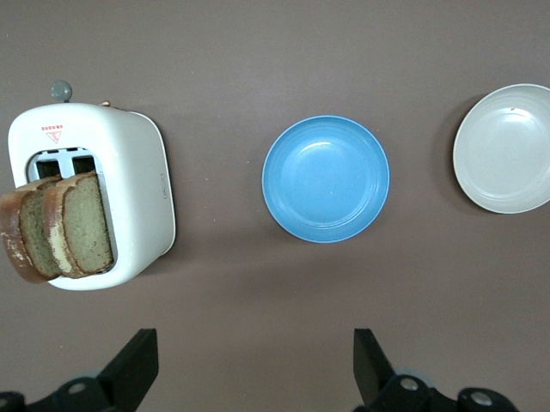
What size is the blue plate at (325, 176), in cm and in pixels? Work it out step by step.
Actual size ≈ 19.8 cm
Edges: (325, 116), (325, 242)
Size in pixels = 242 - 116 = 126 px
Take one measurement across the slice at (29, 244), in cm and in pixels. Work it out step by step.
Actual size ≈ 10.2 cm
Edges: (29, 183), (30, 282)
Size in pixels = √((30 - 29)² + (282 - 183)²) = 99 px
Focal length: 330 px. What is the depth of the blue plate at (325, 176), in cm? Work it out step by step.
Distance = focal length · actual size / size in pixels = 330 · 19.8 / 126 = 51.9 cm
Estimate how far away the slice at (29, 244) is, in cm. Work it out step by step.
Distance = focal length · actual size / size in pixels = 330 · 10.2 / 99 = 34.0 cm
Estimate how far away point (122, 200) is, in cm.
38.6
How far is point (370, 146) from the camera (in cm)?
51.5
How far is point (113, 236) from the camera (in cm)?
39.4
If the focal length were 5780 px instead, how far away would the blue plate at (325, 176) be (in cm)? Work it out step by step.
Distance = focal length · actual size / size in pixels = 5780 · 19.8 / 126 = 908.3 cm
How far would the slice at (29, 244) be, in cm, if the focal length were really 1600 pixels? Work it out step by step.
Distance = focal length · actual size / size in pixels = 1600 · 10.2 / 99 = 164.8 cm
